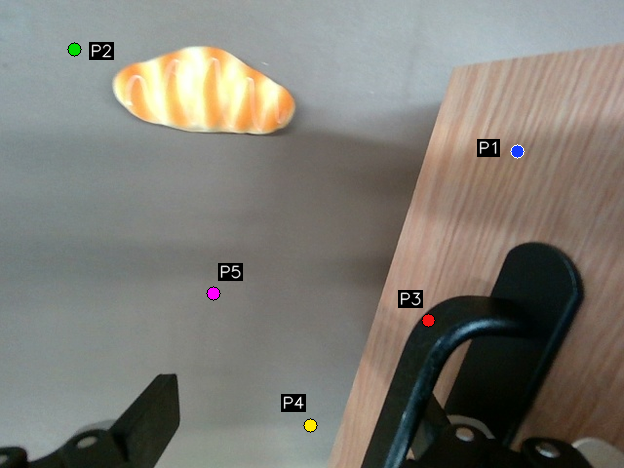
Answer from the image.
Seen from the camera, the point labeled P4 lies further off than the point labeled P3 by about 34.0cm.
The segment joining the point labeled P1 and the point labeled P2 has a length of 31.9cm.
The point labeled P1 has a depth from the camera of 14.1cm.
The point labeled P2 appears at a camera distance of 28.7cm.
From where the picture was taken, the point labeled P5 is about 37.9cm away.
